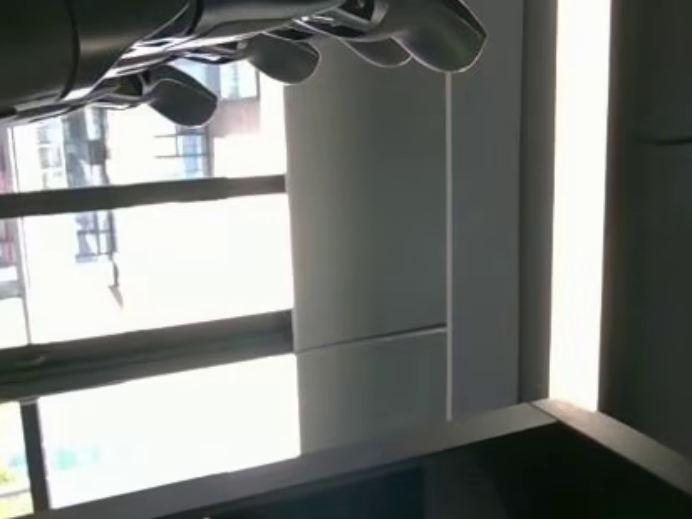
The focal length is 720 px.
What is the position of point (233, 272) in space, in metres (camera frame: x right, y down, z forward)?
(-0.352, 0.039, 2.227)

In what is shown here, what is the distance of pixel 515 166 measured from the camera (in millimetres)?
2161

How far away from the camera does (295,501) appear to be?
0.410 meters

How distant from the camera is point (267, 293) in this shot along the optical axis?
2272 millimetres

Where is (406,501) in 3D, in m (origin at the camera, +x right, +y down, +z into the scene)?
(0.035, 0.145, 0.436)

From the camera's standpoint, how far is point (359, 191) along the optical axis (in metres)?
2.121

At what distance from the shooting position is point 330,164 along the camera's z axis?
2.086 meters

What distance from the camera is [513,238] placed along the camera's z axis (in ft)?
7.233

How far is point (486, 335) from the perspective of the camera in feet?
7.351

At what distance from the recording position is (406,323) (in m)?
2.229

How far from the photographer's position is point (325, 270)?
2138 mm
